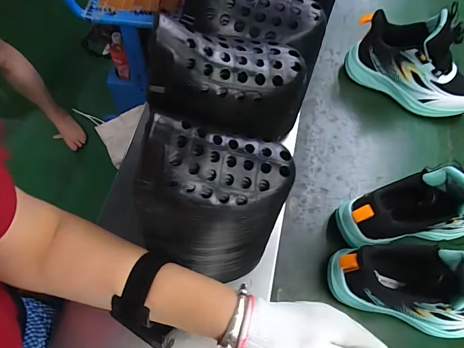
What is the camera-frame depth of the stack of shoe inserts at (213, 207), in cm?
30.5
